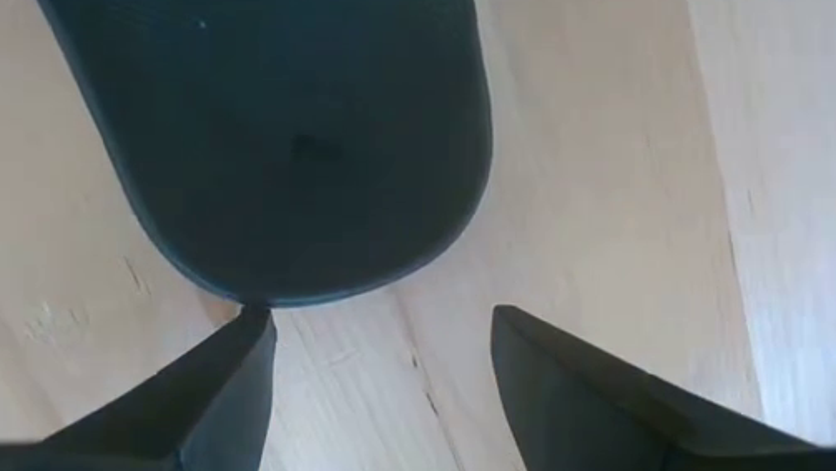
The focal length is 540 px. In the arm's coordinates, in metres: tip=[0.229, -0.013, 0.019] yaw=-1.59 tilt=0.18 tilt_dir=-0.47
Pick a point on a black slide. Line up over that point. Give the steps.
Black slide: at (268, 107)
Going straight down, the gripper lands at: (374, 294)
Gap right in the picture: about -0.027 m
Gap up in the picture: about 0.046 m
Picture right, in the arm's axes = (cos(yaw), sin(yaw)) = (cos(-1.59), sin(-1.59)) = (-0.019, -1.000)
Picture up, in the arm's axes = (-sin(yaw), cos(yaw)) = (1.000, -0.019)
Move = gap right * picture right + gap up * picture up = -0.027 * (-0.019, -1.000) + 0.046 * (1.000, -0.019) = (0.047, 0.026) m
New position = tip + move = (0.229, -0.013) + (0.047, 0.026) = (0.276, 0.013) m
Distance to move = sqrt(0.047^2 + 0.026^2) = 0.054 m
Lined up to begin with (within 0.02 m)? 0.054 >= 0.02, so no
